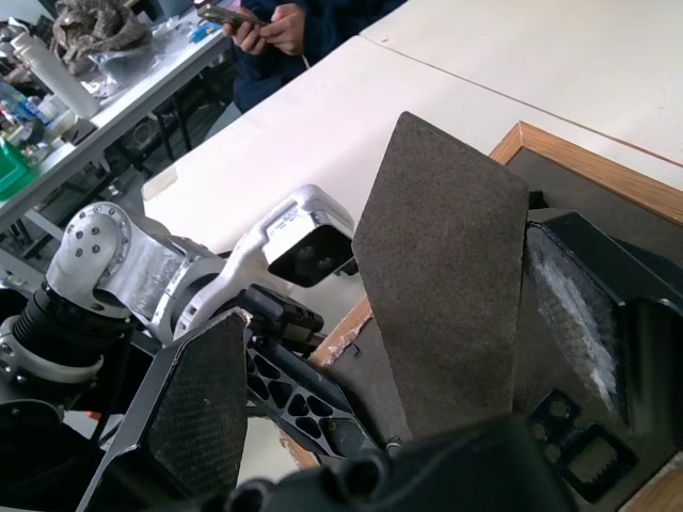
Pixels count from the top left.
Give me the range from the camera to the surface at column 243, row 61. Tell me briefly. The estimated depth of the surface at column 243, row 61 from the camera is 88.9cm.
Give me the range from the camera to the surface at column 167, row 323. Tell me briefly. The estimated depth of the surface at column 167, row 323 from the camera is 21.2cm.
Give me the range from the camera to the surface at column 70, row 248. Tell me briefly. The estimated depth of the surface at column 70, row 248 from the camera is 22.9cm.
